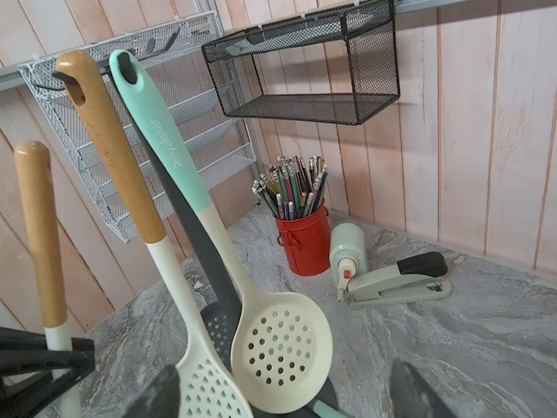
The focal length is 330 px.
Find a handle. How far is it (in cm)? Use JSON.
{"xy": [30, 154], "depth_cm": 20.6}
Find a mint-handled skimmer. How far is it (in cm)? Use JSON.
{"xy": [280, 353], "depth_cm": 33.1}
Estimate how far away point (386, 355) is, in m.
0.443
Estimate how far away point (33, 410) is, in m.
0.230
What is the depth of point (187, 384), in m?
0.310
